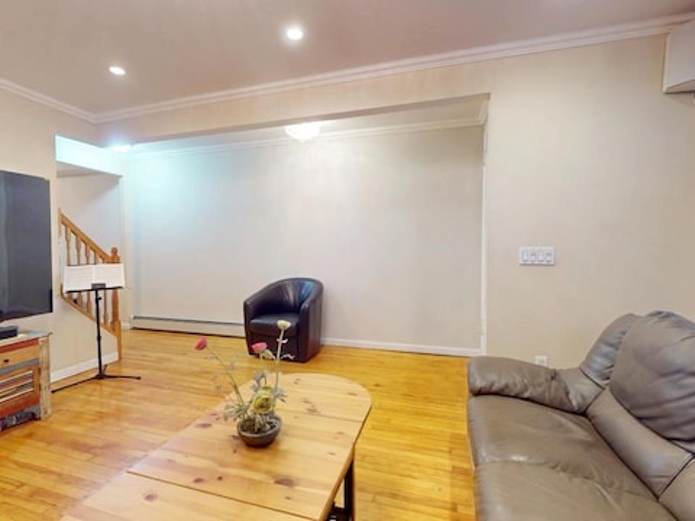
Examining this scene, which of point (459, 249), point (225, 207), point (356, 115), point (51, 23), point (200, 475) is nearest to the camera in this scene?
point (200, 475)

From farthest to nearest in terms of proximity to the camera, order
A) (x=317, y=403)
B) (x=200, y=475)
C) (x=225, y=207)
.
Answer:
1. (x=225, y=207)
2. (x=317, y=403)
3. (x=200, y=475)

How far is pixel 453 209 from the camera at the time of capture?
412 cm

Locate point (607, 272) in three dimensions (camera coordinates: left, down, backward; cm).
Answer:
(-171, 8, -245)

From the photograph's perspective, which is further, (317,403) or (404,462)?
(404,462)

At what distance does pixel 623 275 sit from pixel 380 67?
223 cm

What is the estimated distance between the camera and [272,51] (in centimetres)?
249

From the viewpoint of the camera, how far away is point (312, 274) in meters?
4.60

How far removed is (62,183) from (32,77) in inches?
118

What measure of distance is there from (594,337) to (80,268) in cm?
414

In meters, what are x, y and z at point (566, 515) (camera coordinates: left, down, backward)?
(-0.64, 0.75, -1.09)

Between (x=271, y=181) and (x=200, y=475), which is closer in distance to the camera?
(x=200, y=475)

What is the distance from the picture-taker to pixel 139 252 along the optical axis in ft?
17.6

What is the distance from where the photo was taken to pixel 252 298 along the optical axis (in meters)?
4.04

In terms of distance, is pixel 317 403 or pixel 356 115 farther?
pixel 356 115

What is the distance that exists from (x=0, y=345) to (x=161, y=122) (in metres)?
2.22

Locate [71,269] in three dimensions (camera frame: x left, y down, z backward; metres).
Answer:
(2.46, 0.08, -3.14)

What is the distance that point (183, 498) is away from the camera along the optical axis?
1.08 meters

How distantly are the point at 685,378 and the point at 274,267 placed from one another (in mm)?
4087

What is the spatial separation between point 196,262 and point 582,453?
4.85 m

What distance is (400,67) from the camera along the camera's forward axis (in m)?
2.74

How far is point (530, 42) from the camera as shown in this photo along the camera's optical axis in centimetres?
247

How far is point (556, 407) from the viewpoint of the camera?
1.93m
